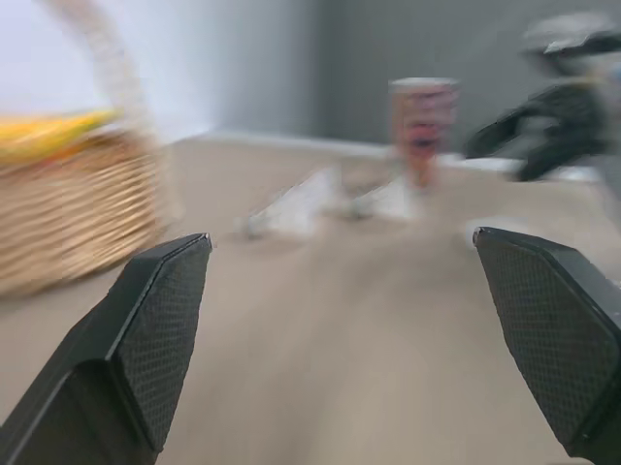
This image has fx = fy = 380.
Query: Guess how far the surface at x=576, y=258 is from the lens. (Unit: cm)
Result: 7.3 cm
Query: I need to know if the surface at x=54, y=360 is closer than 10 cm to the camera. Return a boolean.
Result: true
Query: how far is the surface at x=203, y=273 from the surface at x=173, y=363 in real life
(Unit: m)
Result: 0.025 m
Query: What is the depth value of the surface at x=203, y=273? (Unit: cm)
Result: 9.3 cm
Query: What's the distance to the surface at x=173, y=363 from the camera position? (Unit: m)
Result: 0.073 m
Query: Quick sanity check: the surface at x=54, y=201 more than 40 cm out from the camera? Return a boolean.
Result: false
